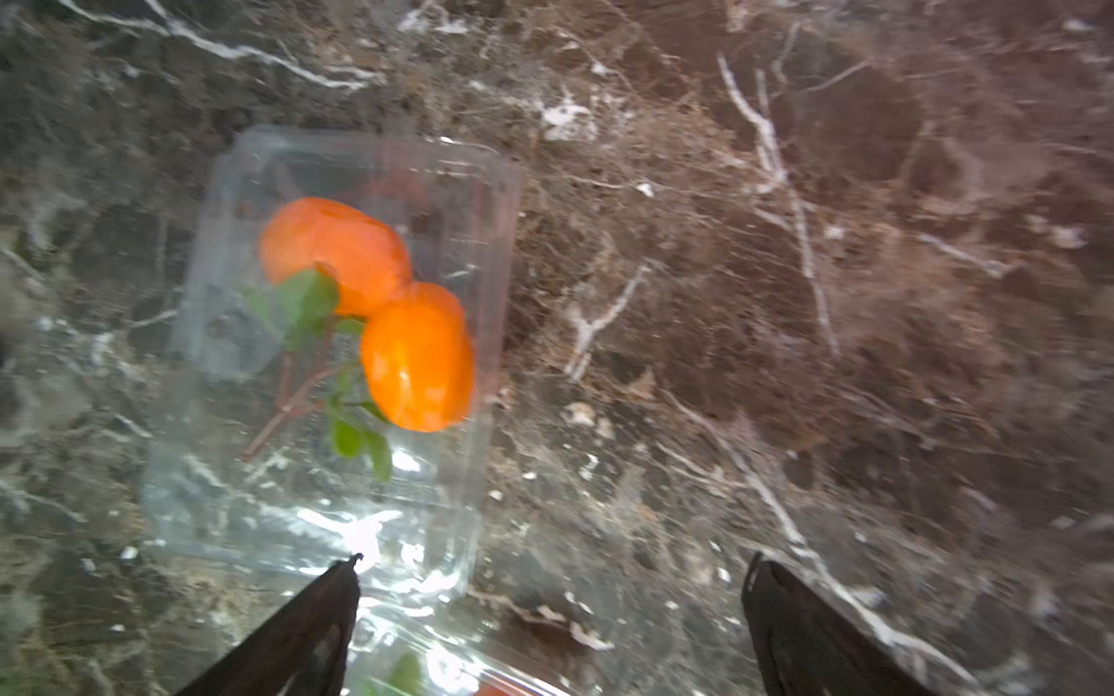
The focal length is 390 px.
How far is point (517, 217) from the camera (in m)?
0.223
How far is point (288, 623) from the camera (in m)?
0.072
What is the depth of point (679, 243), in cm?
21.3
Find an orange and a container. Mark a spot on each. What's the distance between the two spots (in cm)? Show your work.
Orange: pixel (415, 346), depth ≈ 15.9 cm
Container: pixel (296, 508), depth ≈ 21.4 cm
Gap across the image ≈ 11.8 cm
Depth gap = 21.4 - 15.9 = 5.5 cm
Distance = sqrt(gap across the image^2 + depth gap^2) = sqrt(11.8^2 + 5.5^2) = 13.0 cm
